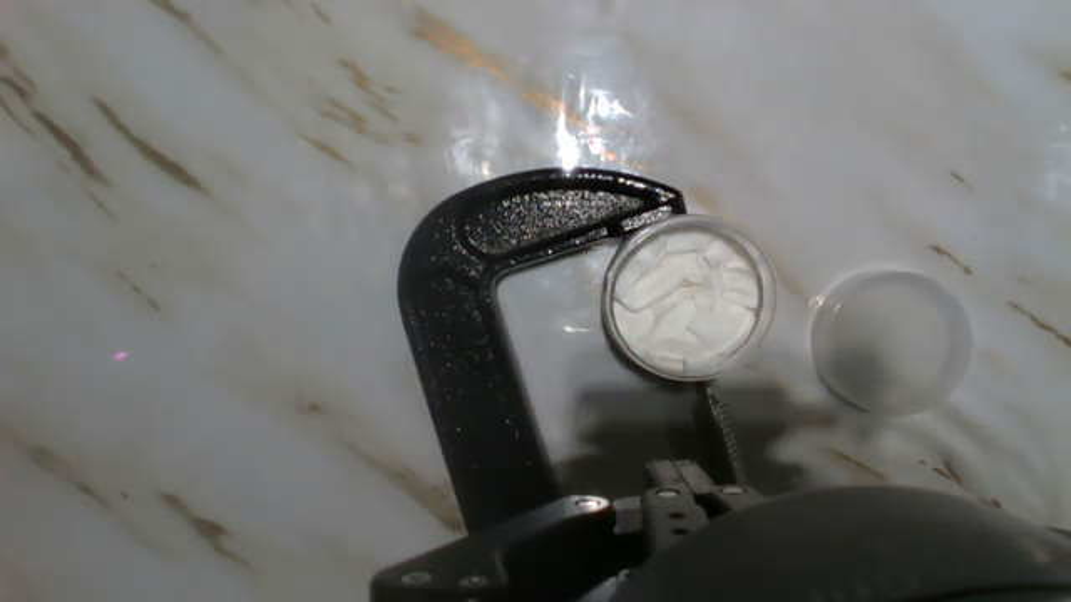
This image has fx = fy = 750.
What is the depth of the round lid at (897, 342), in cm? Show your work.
True size: about 7.2 cm
Edge pixels: (812, 342), (971, 342)
Apparent size = 971 - 812 = 159 px
Depth = focal length * true size / apparent size = 750 * 7.2 / 159 = 34.0 cm
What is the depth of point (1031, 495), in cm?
35.3
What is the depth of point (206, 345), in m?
0.368
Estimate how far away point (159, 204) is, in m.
0.365
